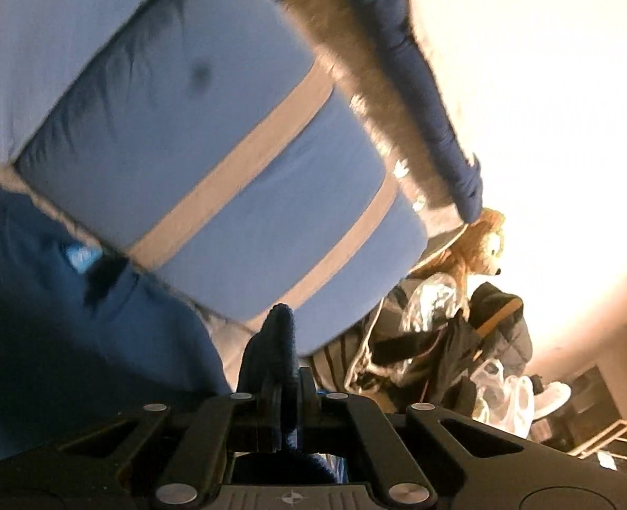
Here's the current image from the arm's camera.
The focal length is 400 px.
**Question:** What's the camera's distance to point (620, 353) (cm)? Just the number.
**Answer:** 315.9

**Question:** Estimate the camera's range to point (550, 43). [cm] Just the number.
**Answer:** 75.2

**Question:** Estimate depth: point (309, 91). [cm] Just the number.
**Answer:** 42.2

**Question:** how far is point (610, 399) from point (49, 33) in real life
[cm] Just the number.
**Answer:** 488.6

